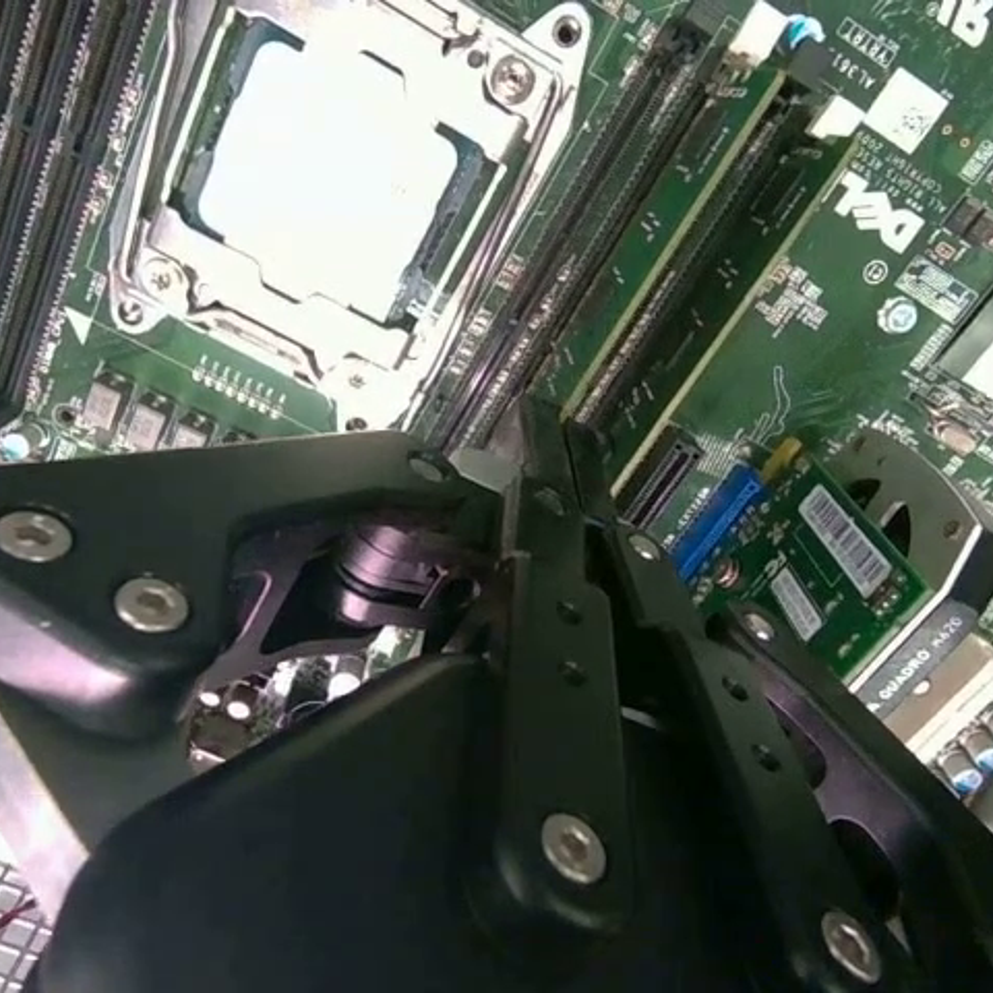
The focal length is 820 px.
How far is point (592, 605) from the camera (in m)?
0.103
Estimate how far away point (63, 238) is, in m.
0.176
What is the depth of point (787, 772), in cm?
8.6
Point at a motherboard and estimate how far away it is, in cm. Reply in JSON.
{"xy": [814, 249], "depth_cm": 17.5}
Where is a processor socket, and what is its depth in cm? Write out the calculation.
Location: (340, 185)
Edges: (167, 84), (509, 235)
Size in pixels = √((509 - 167)² + (235 - 84)²) = 374 px
Actual size ≈ 7.4 cm
Distance from the camera = focal length · actual size / size in pixels = 820 · 7.4 / 374 = 16.2 cm
